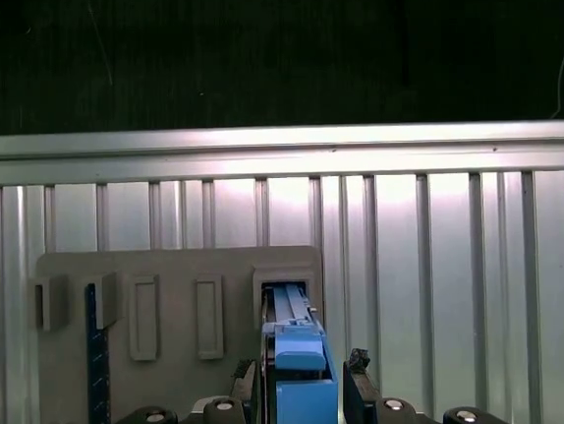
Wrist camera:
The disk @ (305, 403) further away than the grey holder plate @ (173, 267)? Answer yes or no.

no

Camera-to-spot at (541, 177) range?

Somewhere near 29.0 cm.

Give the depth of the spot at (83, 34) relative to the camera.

Somewhere near 109.1 cm.

